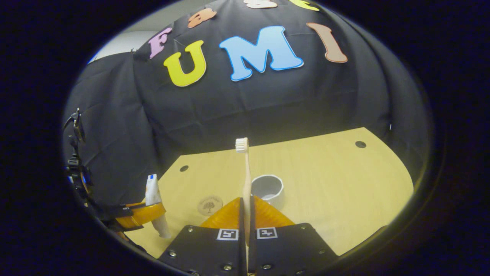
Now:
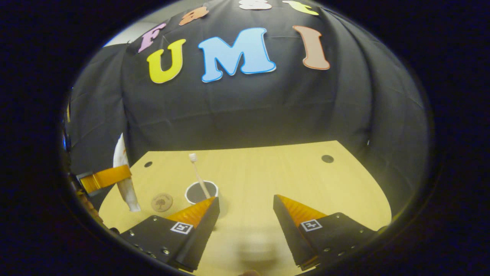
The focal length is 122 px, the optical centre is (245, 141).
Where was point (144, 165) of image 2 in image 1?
[180, 170]
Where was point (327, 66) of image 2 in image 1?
[345, 59]
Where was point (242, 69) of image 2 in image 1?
[272, 66]
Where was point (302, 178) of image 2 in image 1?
[344, 164]
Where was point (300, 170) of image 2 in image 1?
[340, 157]
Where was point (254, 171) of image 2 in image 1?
[301, 162]
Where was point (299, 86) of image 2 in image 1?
[326, 79]
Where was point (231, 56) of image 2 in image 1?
[257, 54]
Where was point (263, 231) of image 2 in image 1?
[324, 218]
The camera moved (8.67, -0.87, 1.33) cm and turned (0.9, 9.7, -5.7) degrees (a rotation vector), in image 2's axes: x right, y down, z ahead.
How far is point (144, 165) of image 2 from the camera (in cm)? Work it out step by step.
In image 1: (180, 170)
Lens distortion: too large to triangulate
Estimated depth ≈ 46.3 cm
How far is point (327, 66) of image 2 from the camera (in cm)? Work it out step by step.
In image 1: (345, 59)
Lens distortion: too large to triangulate
Estimated depth ≈ 37.1 cm
